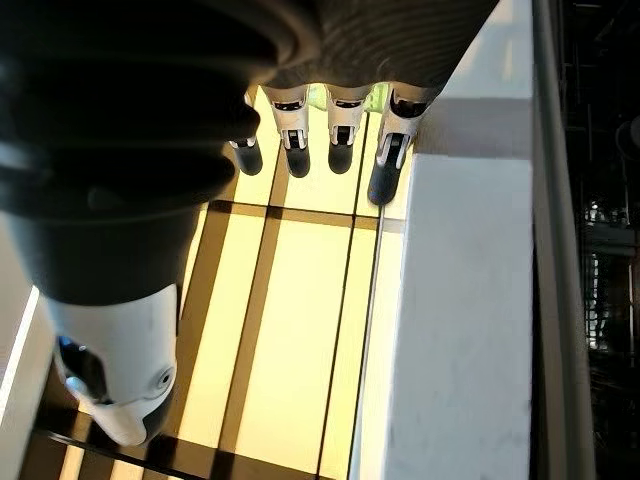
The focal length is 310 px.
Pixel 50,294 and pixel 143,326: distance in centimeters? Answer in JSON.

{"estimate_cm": 1.8}

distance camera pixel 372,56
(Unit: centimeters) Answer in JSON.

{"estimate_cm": 7.1}

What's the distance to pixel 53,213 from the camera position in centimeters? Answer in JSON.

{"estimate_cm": 5.0}

